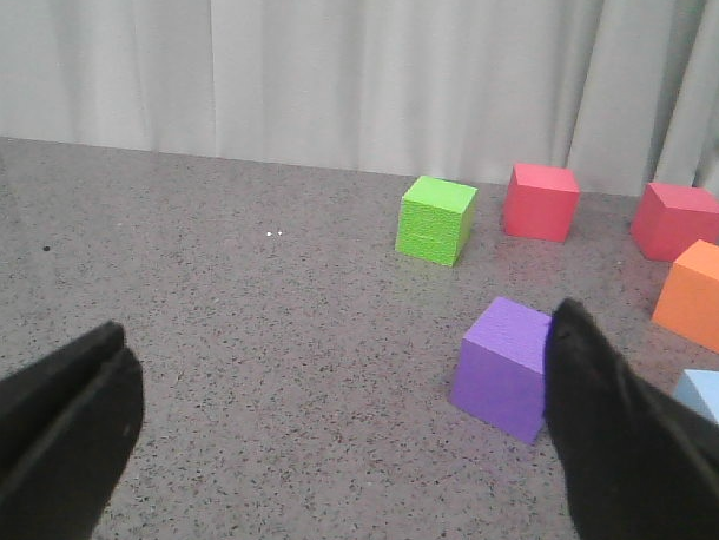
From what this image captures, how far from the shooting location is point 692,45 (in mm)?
631

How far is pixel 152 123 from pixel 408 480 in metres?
0.568

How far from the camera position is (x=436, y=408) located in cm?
40.4

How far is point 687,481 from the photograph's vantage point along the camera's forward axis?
69 mm

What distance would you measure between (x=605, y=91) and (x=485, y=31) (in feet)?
0.505

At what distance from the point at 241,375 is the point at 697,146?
1.969 feet

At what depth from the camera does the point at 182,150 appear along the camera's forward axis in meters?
0.745

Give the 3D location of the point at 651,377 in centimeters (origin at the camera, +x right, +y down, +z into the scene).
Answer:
(22.0, 8.1, 44.5)

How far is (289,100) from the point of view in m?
0.698

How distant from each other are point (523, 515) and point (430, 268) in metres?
0.257

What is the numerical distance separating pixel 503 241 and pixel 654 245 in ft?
0.485

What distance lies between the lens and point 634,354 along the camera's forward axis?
46.8 centimetres

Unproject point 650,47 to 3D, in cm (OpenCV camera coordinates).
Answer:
(31.7, -24.2, 62.6)

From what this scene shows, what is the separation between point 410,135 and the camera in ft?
2.331

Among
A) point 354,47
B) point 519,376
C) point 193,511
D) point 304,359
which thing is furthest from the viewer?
point 354,47

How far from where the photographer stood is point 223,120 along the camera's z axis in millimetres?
718

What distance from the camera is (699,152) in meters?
0.693

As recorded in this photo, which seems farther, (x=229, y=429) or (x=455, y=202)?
(x=455, y=202)

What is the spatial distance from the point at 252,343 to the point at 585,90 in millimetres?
476

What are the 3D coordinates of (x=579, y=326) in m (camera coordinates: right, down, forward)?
(0.035, 0.009, 0.094)

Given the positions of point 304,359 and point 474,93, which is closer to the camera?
point 304,359

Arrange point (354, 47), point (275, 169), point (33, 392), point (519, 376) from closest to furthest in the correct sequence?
point (33, 392) < point (519, 376) < point (354, 47) < point (275, 169)

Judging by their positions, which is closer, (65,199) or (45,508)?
(45,508)
